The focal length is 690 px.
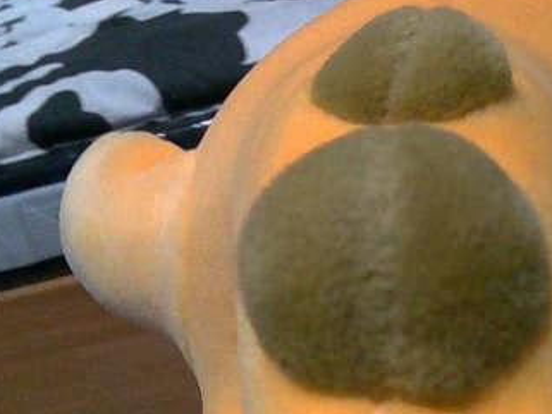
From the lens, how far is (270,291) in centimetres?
5.8

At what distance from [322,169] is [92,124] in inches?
16.98

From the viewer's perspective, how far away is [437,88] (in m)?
0.06

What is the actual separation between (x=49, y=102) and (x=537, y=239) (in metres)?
0.47

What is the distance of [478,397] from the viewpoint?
5.5cm

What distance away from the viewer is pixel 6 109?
0.49 metres

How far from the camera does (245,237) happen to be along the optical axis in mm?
61

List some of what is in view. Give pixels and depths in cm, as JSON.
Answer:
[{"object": "orange plush toy", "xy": [401, 260], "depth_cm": 5.4}]

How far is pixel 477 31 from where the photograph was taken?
6.8 centimetres

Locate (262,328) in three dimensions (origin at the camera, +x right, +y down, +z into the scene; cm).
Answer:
(-0.1, 1.0, 5.9)

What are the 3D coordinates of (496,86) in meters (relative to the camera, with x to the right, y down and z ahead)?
(0.022, -0.012, 0.067)

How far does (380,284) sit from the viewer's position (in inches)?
2.15

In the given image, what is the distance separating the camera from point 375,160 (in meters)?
0.06
